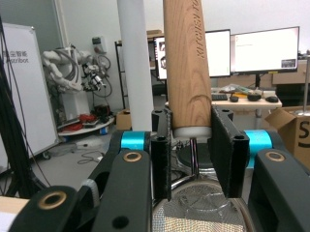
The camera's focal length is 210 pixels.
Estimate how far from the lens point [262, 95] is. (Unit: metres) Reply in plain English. Point [262, 95] sits 1.487 metres from the camera.
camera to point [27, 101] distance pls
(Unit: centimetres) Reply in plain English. From the lens, point [27, 101] is about 203.5 centimetres away.
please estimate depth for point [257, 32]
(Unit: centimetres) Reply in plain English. The camera sees point [257, 32] at a depth of 154.6 centimetres.
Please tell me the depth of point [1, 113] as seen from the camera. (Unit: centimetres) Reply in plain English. Seen from the camera, point [1, 113] lies at a depth of 123.4 centimetres.
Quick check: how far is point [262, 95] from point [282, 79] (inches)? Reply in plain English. The Euclidean distance from point [262, 95] to point [282, 79] measures 32.5 inches.
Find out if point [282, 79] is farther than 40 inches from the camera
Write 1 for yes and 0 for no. 1
